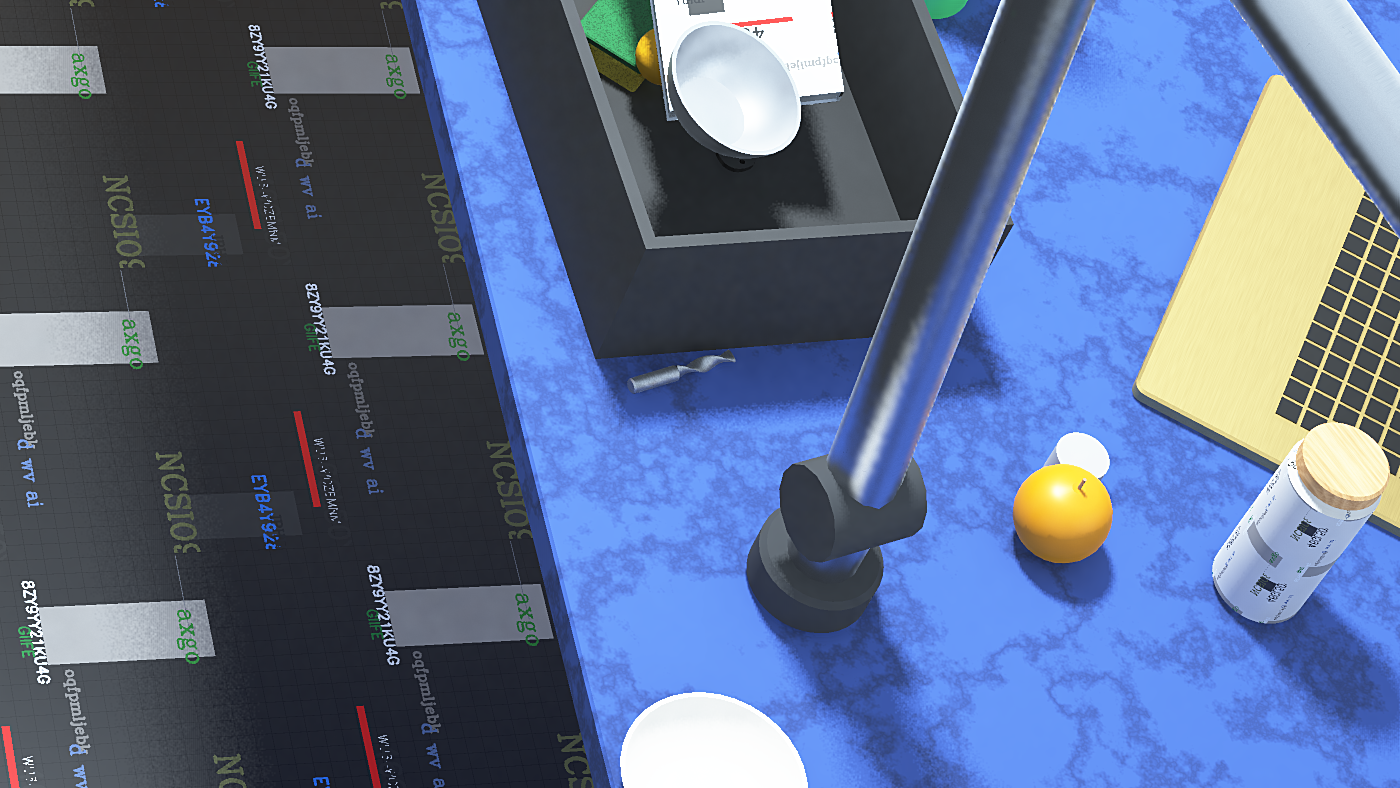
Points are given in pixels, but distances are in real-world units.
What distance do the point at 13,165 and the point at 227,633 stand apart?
0.52 metres

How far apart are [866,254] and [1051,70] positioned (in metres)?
0.42

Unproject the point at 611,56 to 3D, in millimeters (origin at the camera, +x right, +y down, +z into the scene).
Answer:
(-60, -229, 2770)

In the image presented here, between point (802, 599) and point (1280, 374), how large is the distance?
1.452 ft

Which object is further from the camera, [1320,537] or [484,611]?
[484,611]

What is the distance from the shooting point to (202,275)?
12.226 feet

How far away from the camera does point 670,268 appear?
2.58m

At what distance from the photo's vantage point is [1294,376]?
9.181ft

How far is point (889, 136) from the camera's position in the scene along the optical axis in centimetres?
279.5

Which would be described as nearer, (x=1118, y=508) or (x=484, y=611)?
(x=1118, y=508)

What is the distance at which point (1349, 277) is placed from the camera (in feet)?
9.41

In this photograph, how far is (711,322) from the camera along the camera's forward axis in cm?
265.1

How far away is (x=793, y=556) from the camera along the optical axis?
2.55 meters

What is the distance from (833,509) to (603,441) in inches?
7.83

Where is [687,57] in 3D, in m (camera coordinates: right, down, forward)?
(-0.008, -0.221, 2.681)

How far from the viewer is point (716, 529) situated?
2596 millimetres
